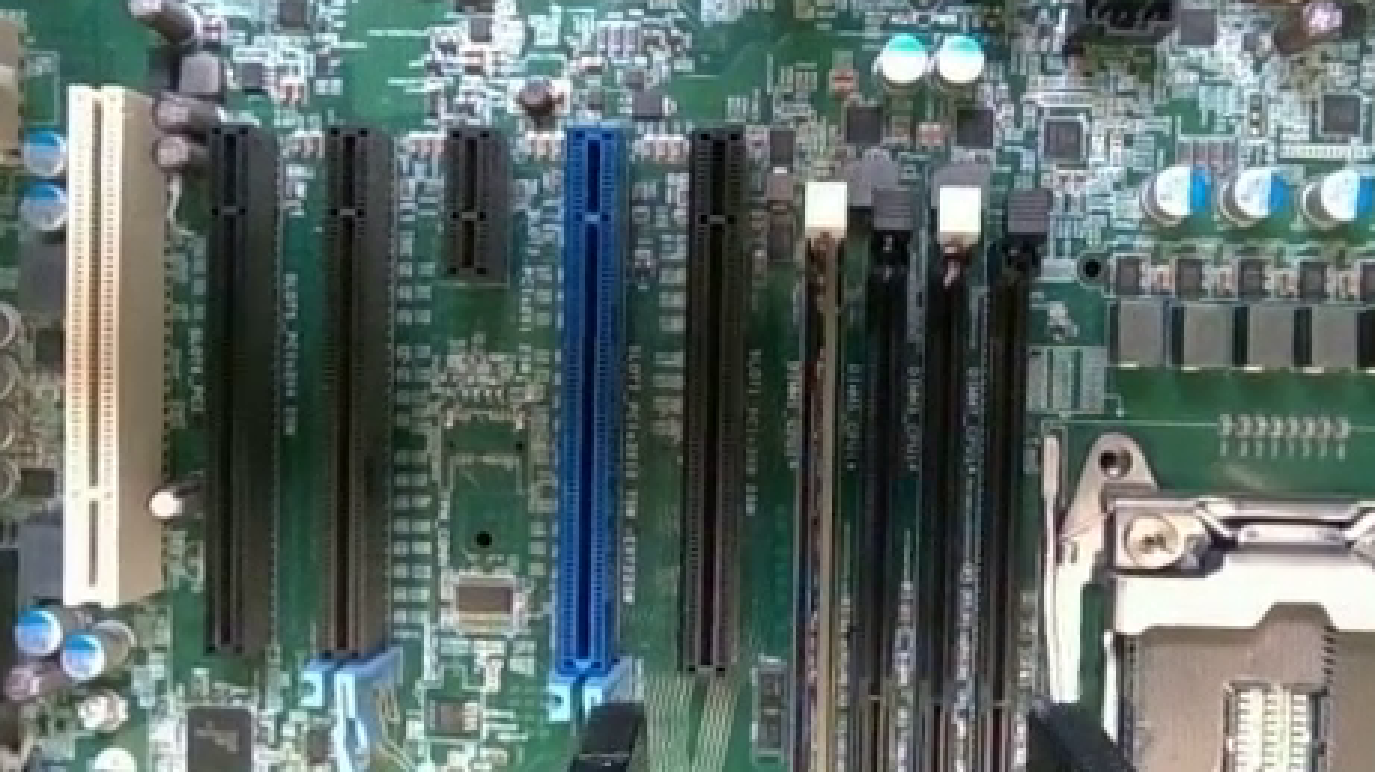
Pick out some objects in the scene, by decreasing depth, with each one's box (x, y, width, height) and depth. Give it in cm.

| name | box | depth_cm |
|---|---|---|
| cylindrical capacitor | [57, 620, 77, 63] | 19.9 |
| black expansion slot | [203, 125, 80, 531] | 19.7 |
| black expansion slot | [680, 128, 69, 543] | 19.4 |
| black expansion slot | [316, 128, 78, 528] | 19.3 |
| blue expansion slot | [549, 128, 77, 593] | 19.3 |
| cylindrical capacitor | [874, 33, 57, 59] | 19.0 |
| white PCI slot | [63, 86, 104, 522] | 19.0 |
| cylindrical capacitor | [1139, 164, 69, 63] | 18.9 |
| cylindrical capacitor | [1297, 167, 78, 63] | 18.7 |

